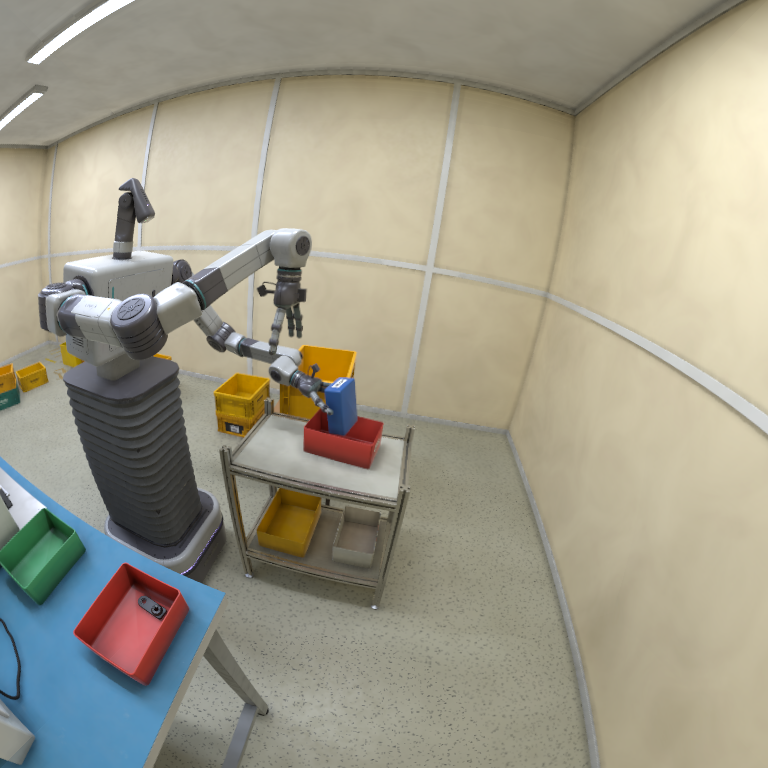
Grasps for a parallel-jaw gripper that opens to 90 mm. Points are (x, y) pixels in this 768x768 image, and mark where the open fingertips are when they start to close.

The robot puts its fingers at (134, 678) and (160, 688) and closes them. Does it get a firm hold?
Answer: No

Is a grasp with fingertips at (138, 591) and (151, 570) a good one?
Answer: Yes

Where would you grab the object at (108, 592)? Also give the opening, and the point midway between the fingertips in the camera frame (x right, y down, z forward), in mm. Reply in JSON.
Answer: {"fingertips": [[154, 600], [169, 579]], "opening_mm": 48, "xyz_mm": [-345, 320, 377]}

